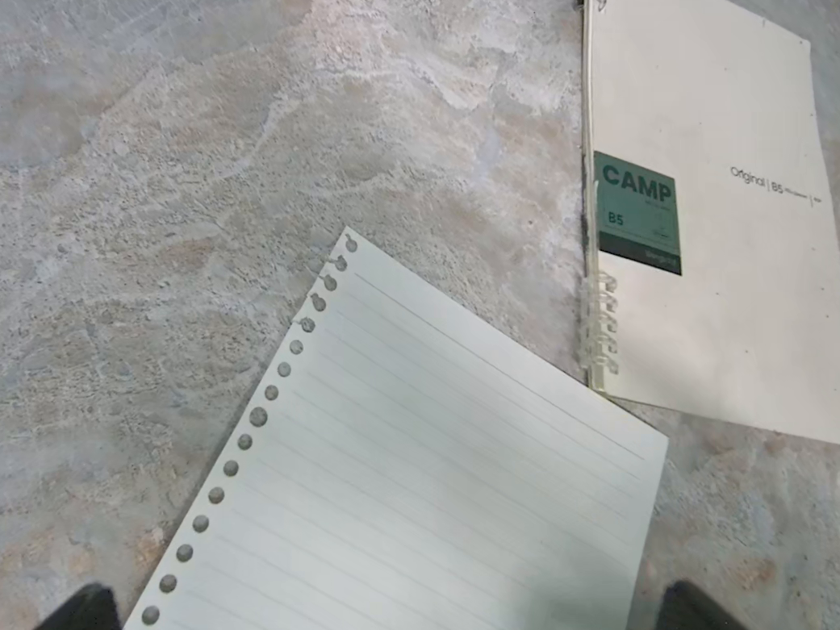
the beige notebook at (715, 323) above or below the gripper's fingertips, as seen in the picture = above
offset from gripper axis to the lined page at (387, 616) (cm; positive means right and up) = 0.1, -10.0
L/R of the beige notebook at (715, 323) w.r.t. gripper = right
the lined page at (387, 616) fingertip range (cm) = 12.0
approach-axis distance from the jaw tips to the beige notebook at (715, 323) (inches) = 7.4
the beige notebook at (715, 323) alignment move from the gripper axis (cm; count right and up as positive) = 17.6, -5.5
